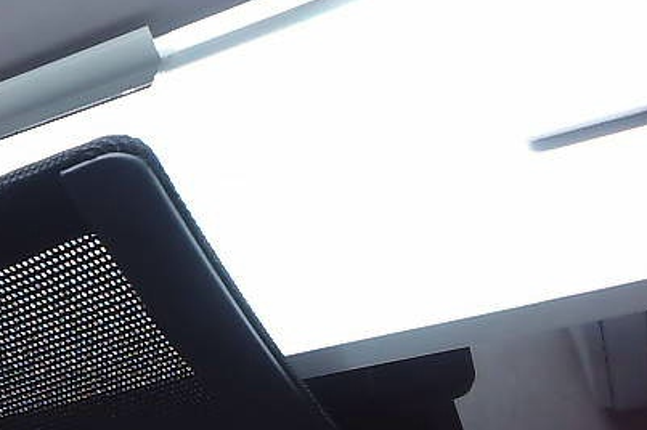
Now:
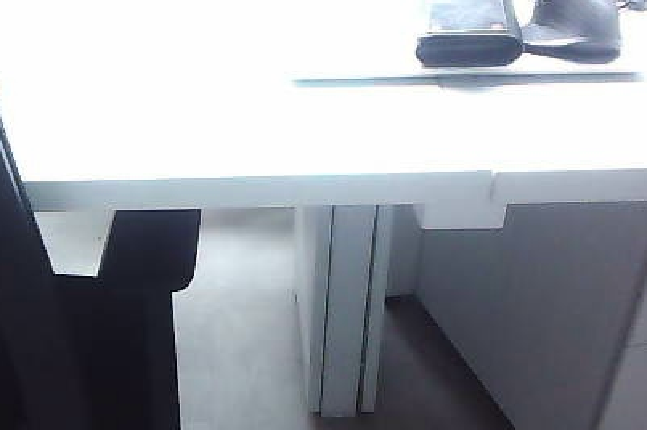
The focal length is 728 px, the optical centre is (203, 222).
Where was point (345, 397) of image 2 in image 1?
[640, 384]
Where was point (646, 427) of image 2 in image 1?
out of view
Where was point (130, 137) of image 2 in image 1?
[376, 267]
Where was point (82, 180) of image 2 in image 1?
[346, 340]
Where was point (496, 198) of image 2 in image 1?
out of view
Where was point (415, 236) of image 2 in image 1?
out of view
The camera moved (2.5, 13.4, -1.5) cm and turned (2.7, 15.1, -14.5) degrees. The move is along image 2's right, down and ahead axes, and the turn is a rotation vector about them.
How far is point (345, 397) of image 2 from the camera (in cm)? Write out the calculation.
Same point in image 1: (640, 384)
Lens distortion: small
Without the rotation = (640, 384) rotated by (-2.7, -15.1, 14.5) degrees = (364, 474)
Parallax in y = 474 - 397 = 77 px
Pixels from centre = 474 - 222 = 252 px
Depth = (focal length * move down - pixels from centre * move ahead) / parallax = (728 * 13.4 - 252 * (-1.5)) / 77 = (9755.2 - (-378)) / 77 = 10133.2 / 77 = 131.6 cm
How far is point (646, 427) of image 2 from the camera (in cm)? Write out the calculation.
Same point in image 1: out of view, so can't triangulate
Depth by eye ≈ 107.2 cm
